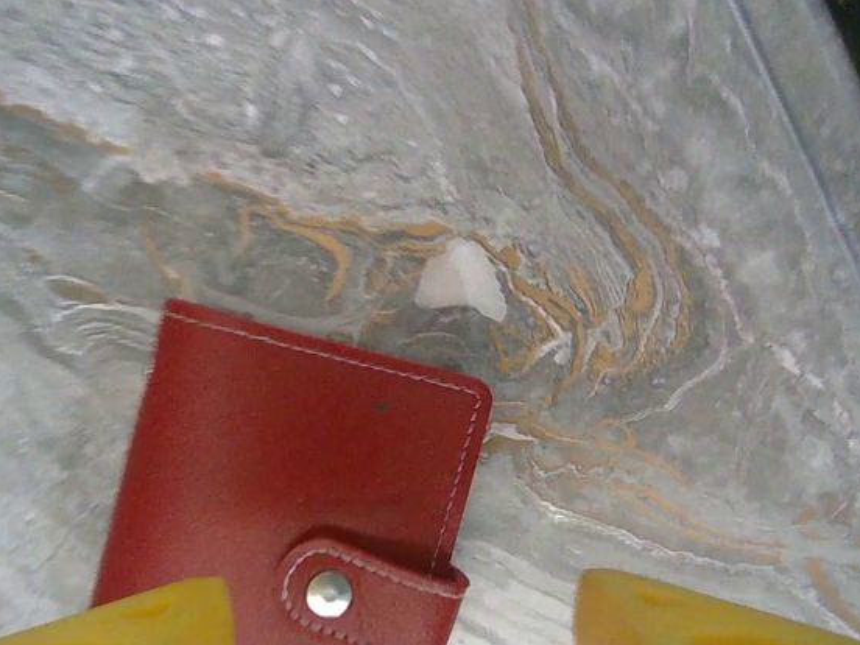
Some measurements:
What lateral offset separates the snapped-shut red card holder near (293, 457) from the gripper's fingertips in cm? Format: JSON Use signs: + is right. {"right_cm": -2.3}
How far should the end effector advance along its axis to be level with the snapped-shut red card holder in cm? Format: JSON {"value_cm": 4.2}
